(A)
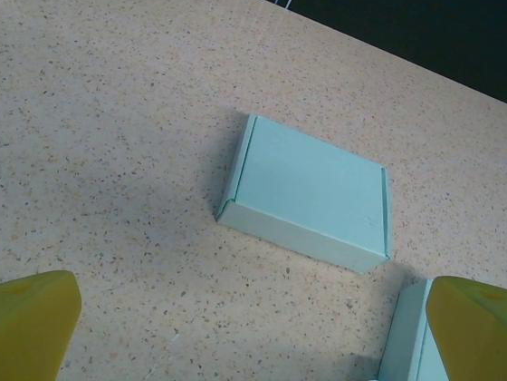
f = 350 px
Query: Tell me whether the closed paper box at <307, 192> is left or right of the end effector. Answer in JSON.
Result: {"estimate": "right"}
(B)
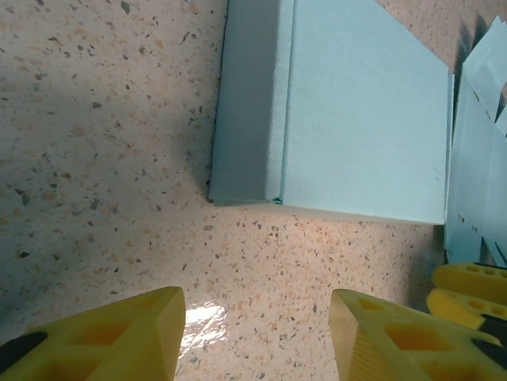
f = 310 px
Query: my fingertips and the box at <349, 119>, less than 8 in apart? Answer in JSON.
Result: {"estimate": true}
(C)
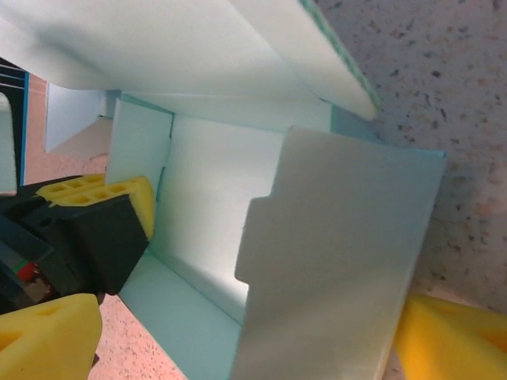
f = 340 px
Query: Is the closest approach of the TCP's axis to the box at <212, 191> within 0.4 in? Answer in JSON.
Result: {"estimate": false}
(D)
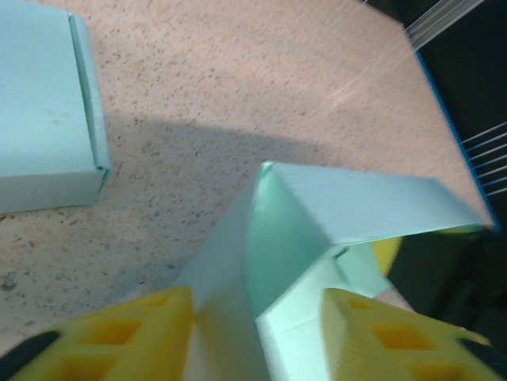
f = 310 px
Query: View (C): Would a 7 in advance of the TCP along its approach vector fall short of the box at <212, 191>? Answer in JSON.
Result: {"estimate": false}
